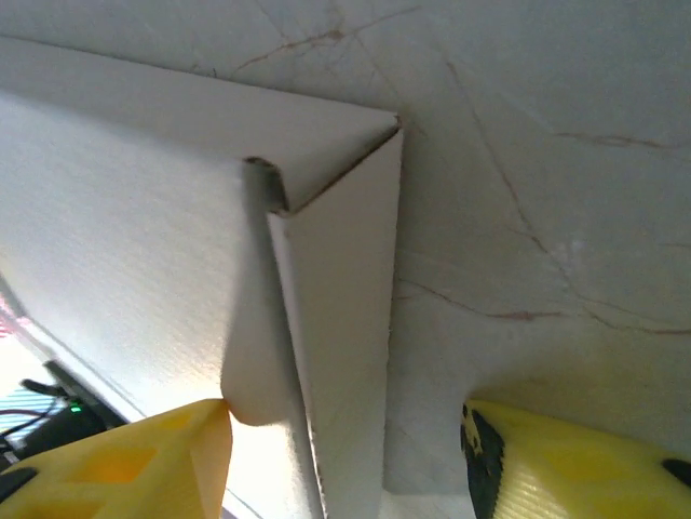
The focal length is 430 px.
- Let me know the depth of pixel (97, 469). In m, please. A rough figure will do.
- Around 0.07 metres
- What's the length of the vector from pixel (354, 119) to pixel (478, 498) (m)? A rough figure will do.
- Around 0.08 metres
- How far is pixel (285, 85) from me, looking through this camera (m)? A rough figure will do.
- Around 0.07 metres
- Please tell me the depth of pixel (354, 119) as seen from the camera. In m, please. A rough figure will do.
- Around 0.06 metres
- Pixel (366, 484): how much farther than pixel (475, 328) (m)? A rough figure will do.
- Around 0.04 metres
